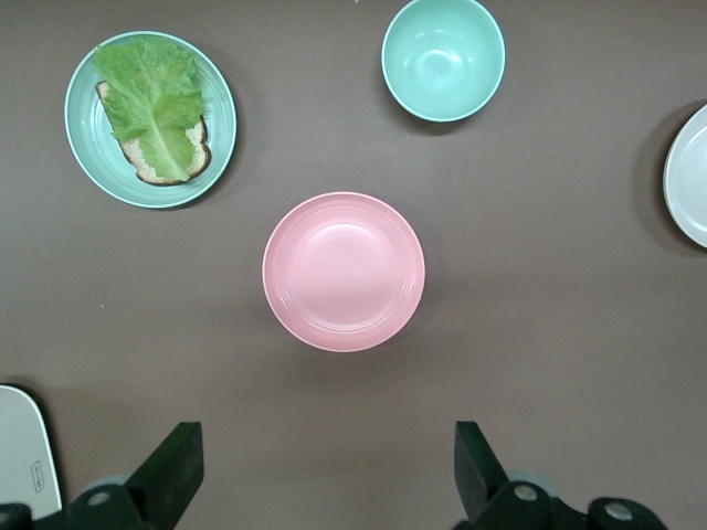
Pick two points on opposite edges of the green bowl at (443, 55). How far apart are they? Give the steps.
Real size ≈ 13.3 cm
Edges: (381, 60), (504, 60)
Apparent size = 504 - 381 = 123 px
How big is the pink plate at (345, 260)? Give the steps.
Real size ≈ 19.7 cm
Edges: (286, 328), (400, 215)
Apparent size = √((400 - 286)² + (328 - 215)²) = 161 px
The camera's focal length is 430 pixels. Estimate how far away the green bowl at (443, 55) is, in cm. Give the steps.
Distance from the camera = focal length · real size / apparent size = 430 · 13.3 / 123 = 46.5 cm
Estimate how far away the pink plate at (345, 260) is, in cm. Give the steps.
Distance from the camera = focal length · real size / apparent size = 430 · 19.7 / 161 = 52.6 cm
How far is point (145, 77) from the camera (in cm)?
48.4
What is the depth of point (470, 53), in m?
0.492
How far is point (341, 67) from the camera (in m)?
0.514
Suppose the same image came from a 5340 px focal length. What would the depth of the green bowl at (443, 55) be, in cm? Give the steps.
Distance from the camera = focal length · real size / apparent size = 5340 · 13.3 / 123 = 577.4 cm
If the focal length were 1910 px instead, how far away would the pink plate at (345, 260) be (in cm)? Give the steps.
Distance from the camera = focal length · real size / apparent size = 1910 · 19.7 / 161 = 233.7 cm
